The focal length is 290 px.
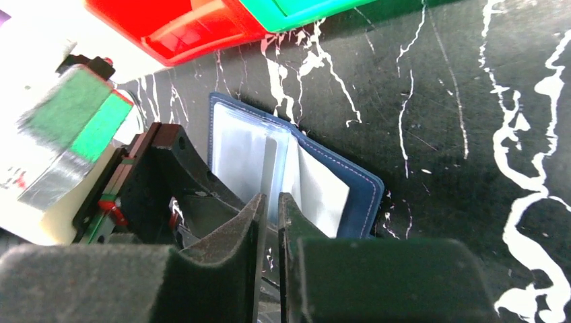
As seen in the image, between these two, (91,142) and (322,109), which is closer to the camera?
(91,142)

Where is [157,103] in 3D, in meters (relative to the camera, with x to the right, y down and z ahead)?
(-0.146, -0.070, 0.332)

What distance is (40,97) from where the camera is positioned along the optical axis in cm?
8.9

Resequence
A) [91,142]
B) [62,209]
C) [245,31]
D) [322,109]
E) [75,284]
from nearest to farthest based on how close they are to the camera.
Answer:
[75,284], [91,142], [62,209], [245,31], [322,109]

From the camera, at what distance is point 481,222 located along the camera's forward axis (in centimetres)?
13.5

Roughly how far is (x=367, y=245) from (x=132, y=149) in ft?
0.530

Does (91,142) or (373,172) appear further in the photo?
(373,172)

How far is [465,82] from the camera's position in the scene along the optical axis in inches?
4.89

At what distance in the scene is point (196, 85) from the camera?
10.54 inches

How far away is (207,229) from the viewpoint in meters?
0.211

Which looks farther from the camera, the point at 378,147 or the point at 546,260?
the point at 378,147

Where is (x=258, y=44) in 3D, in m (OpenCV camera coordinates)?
(-0.019, -0.083, 0.201)

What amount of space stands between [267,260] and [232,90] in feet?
0.501

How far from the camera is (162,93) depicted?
0.319 m

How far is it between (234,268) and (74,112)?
3.07 inches

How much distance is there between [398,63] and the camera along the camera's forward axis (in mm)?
141

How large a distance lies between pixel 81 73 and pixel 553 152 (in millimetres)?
176

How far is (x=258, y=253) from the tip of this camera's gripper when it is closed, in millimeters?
39

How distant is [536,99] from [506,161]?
0.026m

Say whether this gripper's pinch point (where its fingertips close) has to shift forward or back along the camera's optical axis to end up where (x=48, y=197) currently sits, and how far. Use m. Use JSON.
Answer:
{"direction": "back", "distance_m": 0.049}

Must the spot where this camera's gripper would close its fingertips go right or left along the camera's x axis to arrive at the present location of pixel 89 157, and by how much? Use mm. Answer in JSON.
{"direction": "left", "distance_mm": 56}

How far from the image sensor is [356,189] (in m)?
0.175

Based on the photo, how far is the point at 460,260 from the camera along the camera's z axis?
33 millimetres

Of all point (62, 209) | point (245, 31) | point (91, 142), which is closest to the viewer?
point (91, 142)

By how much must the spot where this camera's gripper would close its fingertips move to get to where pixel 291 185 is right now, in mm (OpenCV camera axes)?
(12, -3, 57)

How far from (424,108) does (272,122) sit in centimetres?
10.2

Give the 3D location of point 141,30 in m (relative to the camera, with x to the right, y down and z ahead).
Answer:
(-0.101, -0.094, 0.202)
